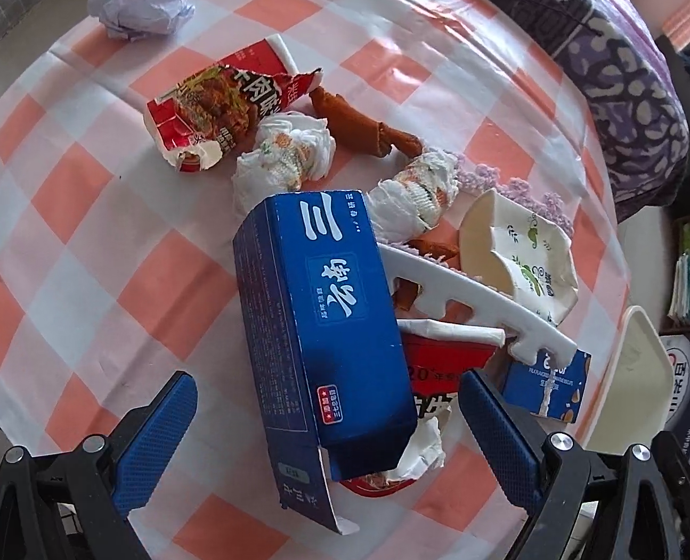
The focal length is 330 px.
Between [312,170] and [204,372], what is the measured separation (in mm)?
126

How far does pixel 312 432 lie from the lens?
0.114 meters

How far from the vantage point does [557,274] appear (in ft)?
0.645

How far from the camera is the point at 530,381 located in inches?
7.40

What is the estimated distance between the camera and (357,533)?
0.539 ft

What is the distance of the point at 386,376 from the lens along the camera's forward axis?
4.82 inches

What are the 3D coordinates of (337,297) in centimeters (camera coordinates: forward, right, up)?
(12.7, -0.3, -0.7)

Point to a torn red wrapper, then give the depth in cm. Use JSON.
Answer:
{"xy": [222, 107], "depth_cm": 14.6}

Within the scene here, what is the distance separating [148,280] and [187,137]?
82 millimetres

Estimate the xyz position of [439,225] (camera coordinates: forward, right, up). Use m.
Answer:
(0.209, 0.063, 0.036)

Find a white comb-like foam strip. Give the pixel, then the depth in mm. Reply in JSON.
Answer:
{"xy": [484, 304], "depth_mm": 149}

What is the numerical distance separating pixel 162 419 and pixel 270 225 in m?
0.085

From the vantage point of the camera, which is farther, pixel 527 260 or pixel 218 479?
pixel 527 260

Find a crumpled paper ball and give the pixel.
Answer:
(137,11)

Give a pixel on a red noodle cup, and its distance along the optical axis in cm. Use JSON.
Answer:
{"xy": [446, 363], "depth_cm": 12.9}

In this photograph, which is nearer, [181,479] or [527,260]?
[181,479]

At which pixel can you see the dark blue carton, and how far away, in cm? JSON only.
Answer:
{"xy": [318, 325], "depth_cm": 12.2}

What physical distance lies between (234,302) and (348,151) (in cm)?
11.7

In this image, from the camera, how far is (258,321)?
149mm

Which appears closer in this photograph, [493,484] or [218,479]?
[218,479]

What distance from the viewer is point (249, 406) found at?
0.535ft

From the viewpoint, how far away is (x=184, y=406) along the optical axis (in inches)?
3.64
